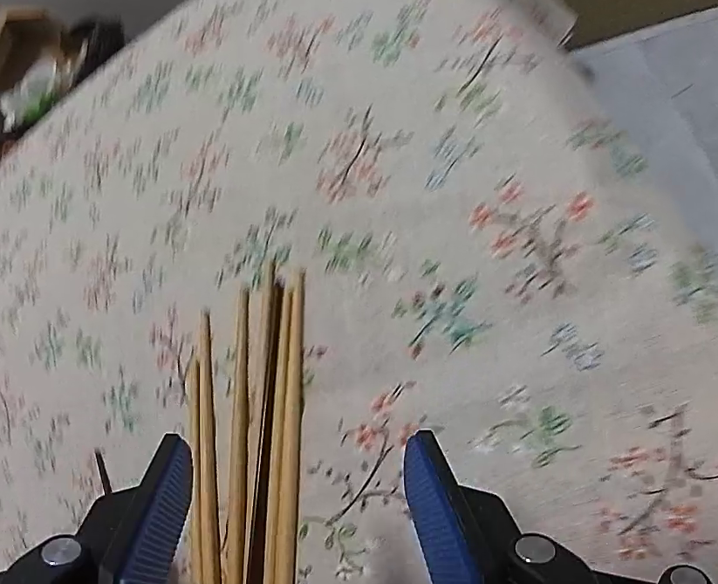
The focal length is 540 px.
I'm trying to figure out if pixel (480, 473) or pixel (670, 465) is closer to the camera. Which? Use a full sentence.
Of pixel (480, 473) and pixel (670, 465), the shallower in depth is pixel (670, 465).
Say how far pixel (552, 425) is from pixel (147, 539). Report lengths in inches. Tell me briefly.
distance from pixel (552, 425) to pixel (147, 539) is roughly 6.1 inches
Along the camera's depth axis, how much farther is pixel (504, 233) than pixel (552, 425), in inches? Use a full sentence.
The depth gap between pixel (552, 425) and the farther pixel (504, 233) is 1.5 inches.
